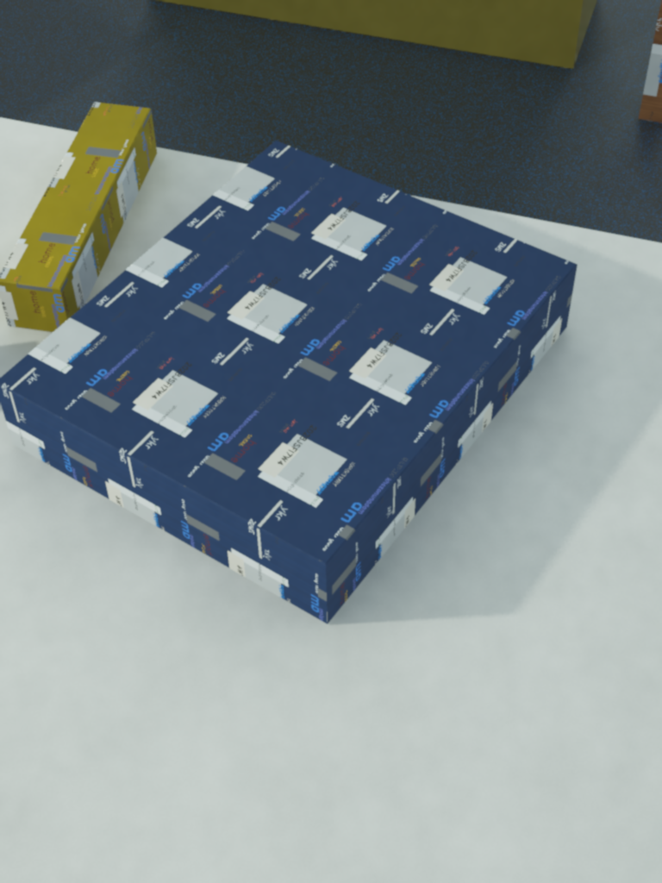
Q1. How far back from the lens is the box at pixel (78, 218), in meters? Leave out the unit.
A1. 0.850

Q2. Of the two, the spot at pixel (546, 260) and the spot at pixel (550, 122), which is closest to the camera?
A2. spot at pixel (546, 260)

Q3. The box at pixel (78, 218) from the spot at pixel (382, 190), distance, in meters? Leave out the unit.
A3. 0.196

